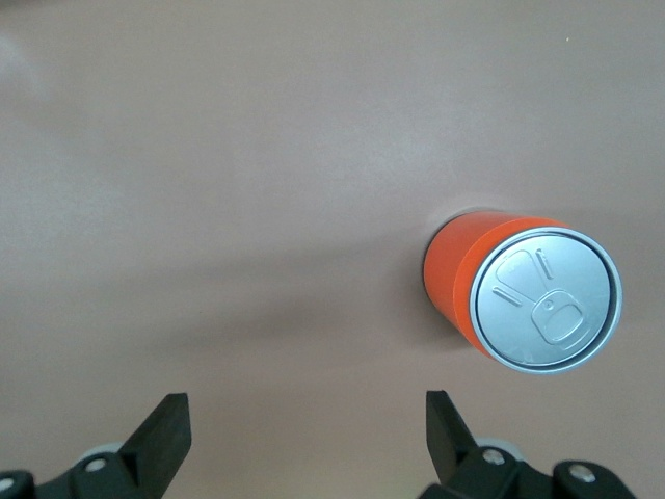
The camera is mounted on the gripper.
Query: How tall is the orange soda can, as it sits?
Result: 202mm.
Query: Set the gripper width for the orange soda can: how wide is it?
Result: 164mm.
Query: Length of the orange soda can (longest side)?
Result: 248mm.
